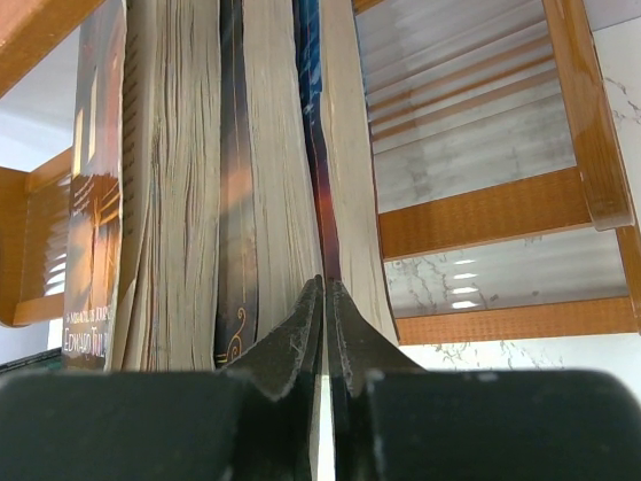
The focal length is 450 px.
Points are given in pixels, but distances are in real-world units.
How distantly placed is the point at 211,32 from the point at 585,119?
4.97 inches

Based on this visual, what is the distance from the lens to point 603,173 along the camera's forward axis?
0.13 metres

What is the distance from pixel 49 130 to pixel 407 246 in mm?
445

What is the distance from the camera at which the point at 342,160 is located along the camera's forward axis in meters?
0.18

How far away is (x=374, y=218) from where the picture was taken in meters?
0.19

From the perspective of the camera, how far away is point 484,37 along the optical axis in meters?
0.29

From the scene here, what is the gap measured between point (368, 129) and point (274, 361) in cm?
14.4

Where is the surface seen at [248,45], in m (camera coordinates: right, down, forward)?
(-0.026, -0.070, 0.158)

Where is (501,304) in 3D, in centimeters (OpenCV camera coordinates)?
(12.5, 4.4, 30.6)

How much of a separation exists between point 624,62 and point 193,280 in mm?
300

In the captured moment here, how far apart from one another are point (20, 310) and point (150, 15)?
0.37m

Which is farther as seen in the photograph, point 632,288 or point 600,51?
point 600,51

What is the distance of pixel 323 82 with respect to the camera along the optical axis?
6.86 inches

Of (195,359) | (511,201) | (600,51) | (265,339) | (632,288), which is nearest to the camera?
(265,339)

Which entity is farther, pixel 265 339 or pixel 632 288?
pixel 632 288

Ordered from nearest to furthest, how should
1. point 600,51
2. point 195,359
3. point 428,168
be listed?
point 195,359
point 600,51
point 428,168

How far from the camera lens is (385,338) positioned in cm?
9.5

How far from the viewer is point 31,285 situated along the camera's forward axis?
16.54 inches

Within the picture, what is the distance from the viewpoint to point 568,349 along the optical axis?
0.918 feet

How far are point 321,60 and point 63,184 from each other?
1.082 feet

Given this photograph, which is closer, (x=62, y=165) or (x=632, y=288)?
(x=632, y=288)

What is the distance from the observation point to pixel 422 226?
17.9cm

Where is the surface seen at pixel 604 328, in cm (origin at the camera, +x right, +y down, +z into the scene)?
(16.1, 5.0, 25.0)
